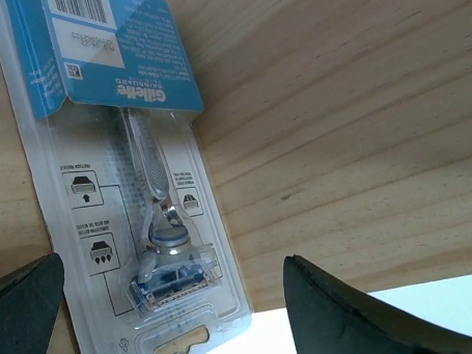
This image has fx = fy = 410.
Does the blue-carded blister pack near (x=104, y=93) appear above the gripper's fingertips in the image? yes
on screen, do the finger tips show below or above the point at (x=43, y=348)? above
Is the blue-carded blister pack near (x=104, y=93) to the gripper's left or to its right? left
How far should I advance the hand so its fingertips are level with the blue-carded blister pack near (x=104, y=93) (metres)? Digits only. 0.069
